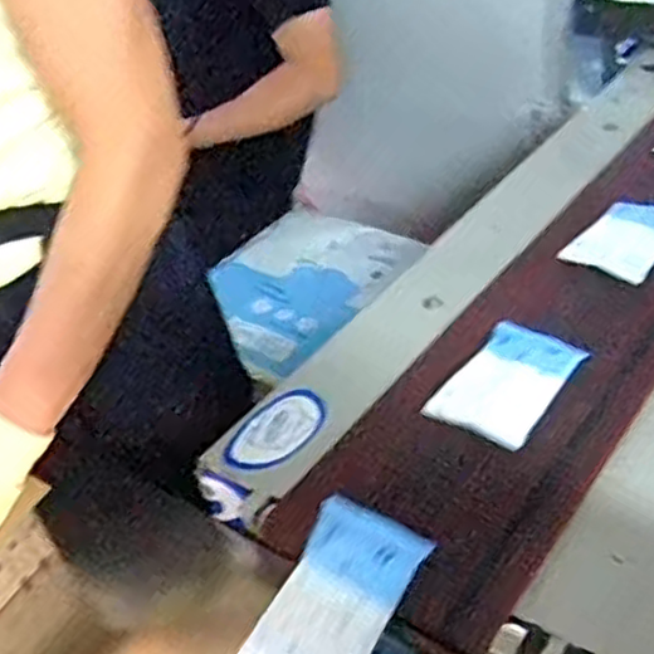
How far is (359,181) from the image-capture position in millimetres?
1623

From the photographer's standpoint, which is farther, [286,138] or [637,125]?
[286,138]

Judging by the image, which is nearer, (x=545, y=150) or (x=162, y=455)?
(x=162, y=455)

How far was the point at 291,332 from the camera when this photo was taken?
47.25 inches

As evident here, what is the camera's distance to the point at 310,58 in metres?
1.456

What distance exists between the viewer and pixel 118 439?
87.8 cm

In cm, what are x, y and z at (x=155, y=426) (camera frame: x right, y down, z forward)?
(-17.9, 10.6, 89.2)

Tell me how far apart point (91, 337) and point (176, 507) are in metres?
0.314

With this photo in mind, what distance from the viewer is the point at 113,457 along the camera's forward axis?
0.876m

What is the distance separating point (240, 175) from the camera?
64.98 inches

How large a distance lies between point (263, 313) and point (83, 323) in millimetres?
604

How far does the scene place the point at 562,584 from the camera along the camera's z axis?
0.580 metres

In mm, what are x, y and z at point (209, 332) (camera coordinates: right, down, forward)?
(-124, 7, 911)

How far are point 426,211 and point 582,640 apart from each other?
3.820ft

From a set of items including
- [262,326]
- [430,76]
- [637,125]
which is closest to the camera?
[637,125]

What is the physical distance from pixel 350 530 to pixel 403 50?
3.419 ft

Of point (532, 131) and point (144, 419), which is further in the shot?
point (532, 131)

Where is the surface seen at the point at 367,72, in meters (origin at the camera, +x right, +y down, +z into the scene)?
(0.073, -0.434, 1.468)

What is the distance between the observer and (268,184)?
5.430ft

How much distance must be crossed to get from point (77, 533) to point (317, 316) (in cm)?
48.6

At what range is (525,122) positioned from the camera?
1.464m

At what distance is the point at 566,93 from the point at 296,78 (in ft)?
1.506

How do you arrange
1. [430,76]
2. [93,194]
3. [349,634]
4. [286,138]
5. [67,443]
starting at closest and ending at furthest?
[349,634], [93,194], [67,443], [430,76], [286,138]
